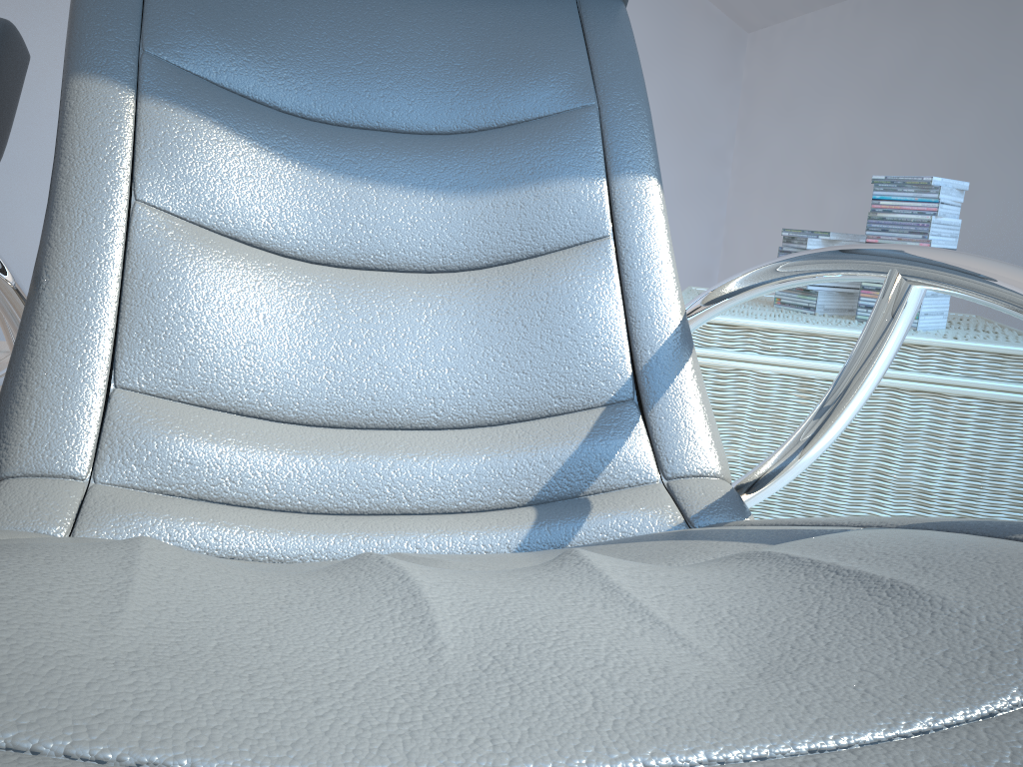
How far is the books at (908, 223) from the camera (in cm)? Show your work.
Edges: (942, 177), (917, 330)
True size ≈ 31.2 cm
Apparent size = sqrt((942 - 917)^2 + (330 - 177)^2) = 155 px
Focal length ≈ 890 px
Distance from the camera = focal length * true size / apparent size = 890 * 31.2 / 155 = 179.1 cm
